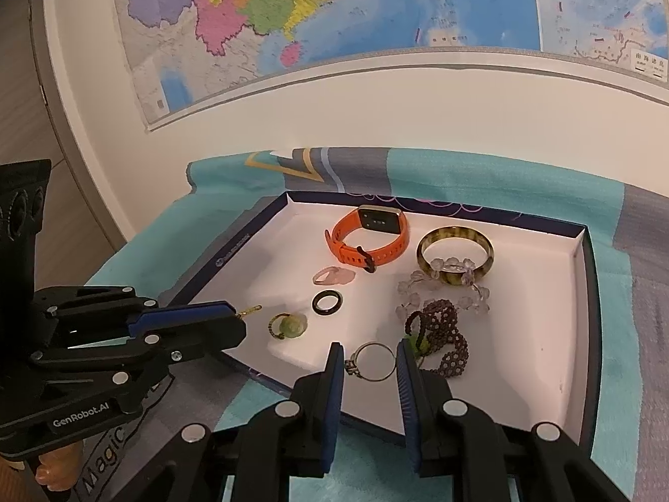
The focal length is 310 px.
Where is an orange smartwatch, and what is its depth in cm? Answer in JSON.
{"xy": [376, 219], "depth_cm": 27.3}
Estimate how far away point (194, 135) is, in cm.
47.7
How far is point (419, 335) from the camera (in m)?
0.183
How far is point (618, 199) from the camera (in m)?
0.216
